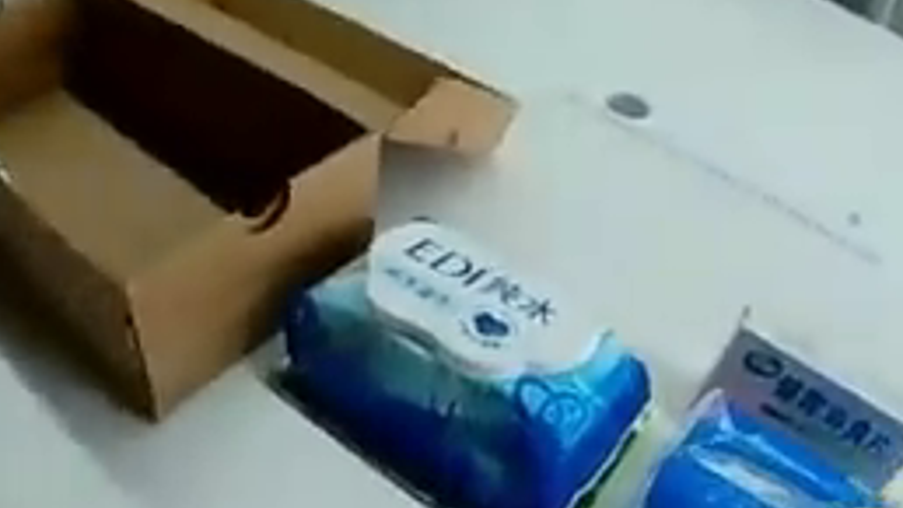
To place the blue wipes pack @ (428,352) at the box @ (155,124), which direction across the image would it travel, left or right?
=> Left.
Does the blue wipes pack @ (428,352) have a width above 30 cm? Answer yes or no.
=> No.
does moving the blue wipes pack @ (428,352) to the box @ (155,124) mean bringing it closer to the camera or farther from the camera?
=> Farther.
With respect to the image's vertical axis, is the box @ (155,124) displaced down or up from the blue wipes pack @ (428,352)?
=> Up.
